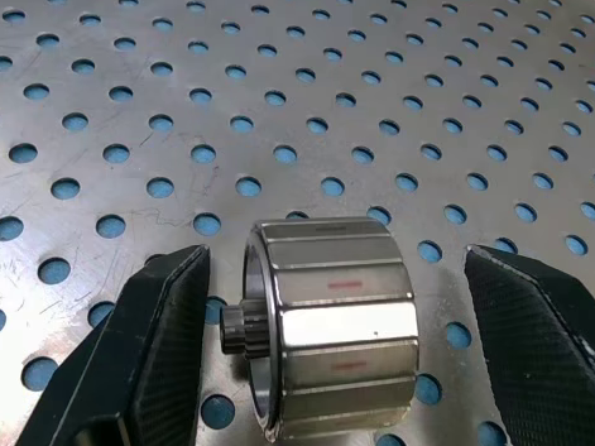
Could you check if the spot at pixel column 421, row 217 is closer to the camera than 0.3 meters? Answer: yes
Could you check if the spot at pixel column 104, row 90 is closer to the camera than 0.09 meters? Answer: no
Could you check if the spot at pixel column 502, row 226 is closer to the camera than 0.2 meters? Answer: yes
